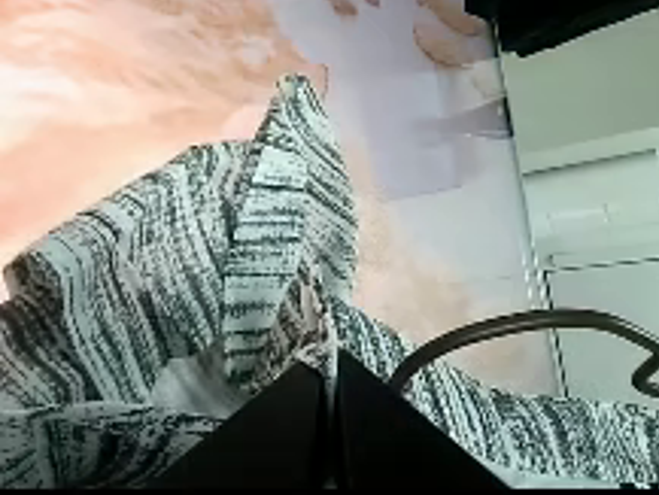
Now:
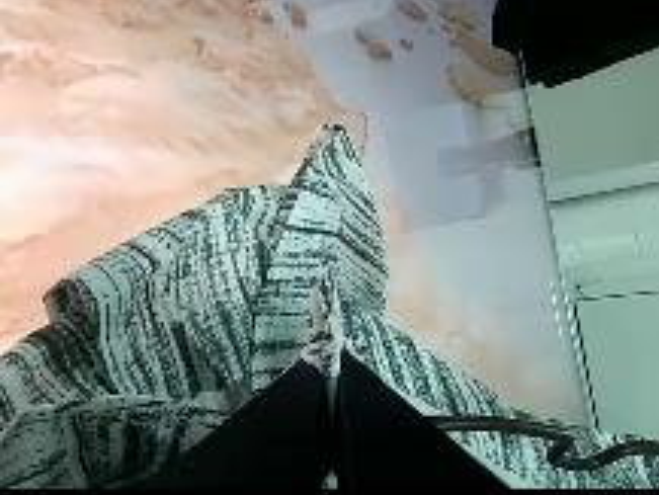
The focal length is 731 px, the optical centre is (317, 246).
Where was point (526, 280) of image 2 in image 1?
[499, 251]
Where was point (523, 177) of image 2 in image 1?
[496, 148]
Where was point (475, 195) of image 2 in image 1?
[447, 165]
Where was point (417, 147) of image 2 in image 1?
[388, 114]
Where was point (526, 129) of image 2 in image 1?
[500, 99]
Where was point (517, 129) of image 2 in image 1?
[491, 99]
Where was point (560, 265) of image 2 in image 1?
[532, 237]
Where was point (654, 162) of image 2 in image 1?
[625, 133]
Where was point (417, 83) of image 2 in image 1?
[388, 48]
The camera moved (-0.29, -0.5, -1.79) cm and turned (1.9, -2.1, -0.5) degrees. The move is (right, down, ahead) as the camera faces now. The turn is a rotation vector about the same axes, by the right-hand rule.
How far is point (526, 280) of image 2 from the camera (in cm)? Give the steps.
Match in image 1: (499, 251)
Lens distortion: small
Corrected for the turn = (499, 251) rotated by (-1.9, 2.1, 0.5) degrees = (528, 277)
Shift in y = 277 - 280 = -3 px, too small to triangulate
Estimated depth ≈ 86.7 cm
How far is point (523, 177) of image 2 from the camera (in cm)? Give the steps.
Match in image 1: (496, 148)
Lens distortion: small
Corrected for the turn = (496, 148) rotated by (-1.9, 2.1, 0.5) degrees = (525, 173)
Shift in y = 173 - 177 = -4 px, too small to triangulate
Estimated depth ≈ 91.1 cm
